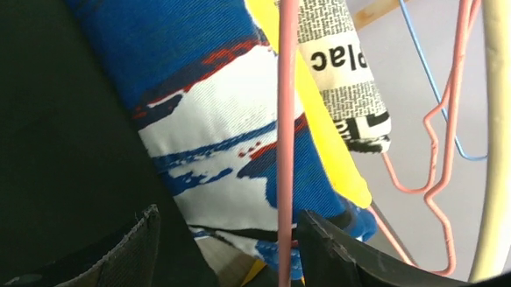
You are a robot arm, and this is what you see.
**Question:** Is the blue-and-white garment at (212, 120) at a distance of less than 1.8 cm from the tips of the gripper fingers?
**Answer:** No

